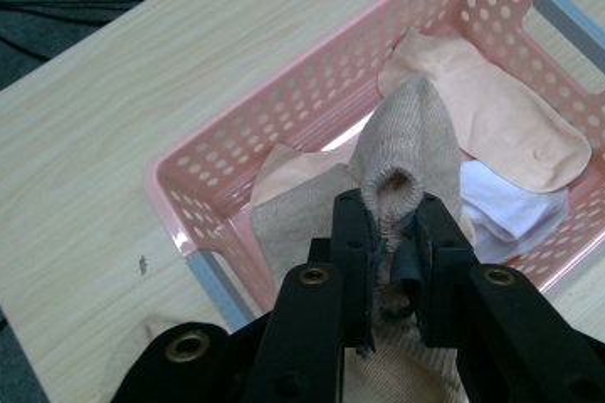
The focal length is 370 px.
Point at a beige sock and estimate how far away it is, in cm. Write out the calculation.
Location: (515, 135)
Edges: (397, 48), (577, 174)
Span in pixels = √((577 - 397)² + (174 - 48)²) = 220 px
Real span ≈ 17.9 cm
Depth = focal length × real span / span in pixels = 370 × 17.9 / 220 = 30.1 cm
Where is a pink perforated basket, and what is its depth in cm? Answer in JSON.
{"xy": [316, 96], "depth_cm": 29.1}
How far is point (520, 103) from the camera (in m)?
0.31
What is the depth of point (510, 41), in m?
0.29
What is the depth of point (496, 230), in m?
0.27
